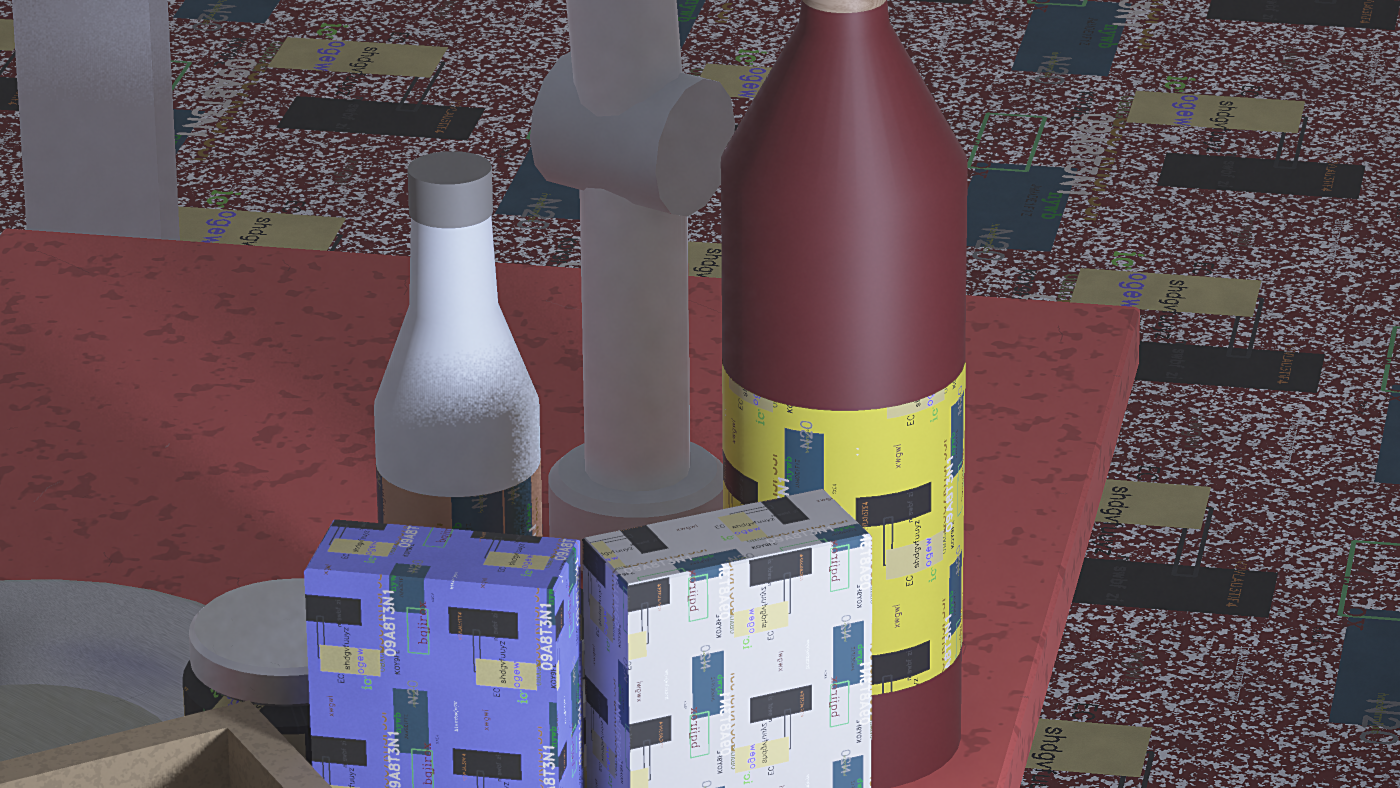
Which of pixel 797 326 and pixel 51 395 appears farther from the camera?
pixel 51 395

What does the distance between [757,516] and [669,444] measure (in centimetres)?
34.8

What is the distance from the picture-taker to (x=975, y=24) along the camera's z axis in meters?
4.447

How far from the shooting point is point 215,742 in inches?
76.78

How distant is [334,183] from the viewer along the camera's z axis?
13.730 feet

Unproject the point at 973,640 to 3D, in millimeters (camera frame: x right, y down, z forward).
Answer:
(105, 95, 2257)

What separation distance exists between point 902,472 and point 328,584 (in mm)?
277

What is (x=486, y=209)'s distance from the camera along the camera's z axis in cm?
209.1

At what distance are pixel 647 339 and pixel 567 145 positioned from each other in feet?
0.280

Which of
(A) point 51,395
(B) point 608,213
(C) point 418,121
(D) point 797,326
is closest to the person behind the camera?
(D) point 797,326

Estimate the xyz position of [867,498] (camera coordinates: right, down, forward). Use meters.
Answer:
(0.060, 0.037, 2.099)

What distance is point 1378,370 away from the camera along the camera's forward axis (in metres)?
3.889

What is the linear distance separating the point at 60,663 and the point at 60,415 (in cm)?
23.5

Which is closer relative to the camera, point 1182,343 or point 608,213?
point 608,213

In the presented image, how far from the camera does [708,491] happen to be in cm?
230.0

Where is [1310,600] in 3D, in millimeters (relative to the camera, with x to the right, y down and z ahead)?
(373, 126, 3593)

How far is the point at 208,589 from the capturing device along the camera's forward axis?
2301 millimetres

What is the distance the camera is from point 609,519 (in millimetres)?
2287

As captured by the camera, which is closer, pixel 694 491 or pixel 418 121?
pixel 694 491

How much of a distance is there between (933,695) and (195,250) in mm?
569

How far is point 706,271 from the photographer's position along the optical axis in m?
4.042

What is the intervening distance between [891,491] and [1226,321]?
1.883 meters

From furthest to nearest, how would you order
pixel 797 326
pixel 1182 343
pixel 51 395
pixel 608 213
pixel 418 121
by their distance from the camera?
pixel 418 121 > pixel 1182 343 > pixel 51 395 > pixel 608 213 > pixel 797 326
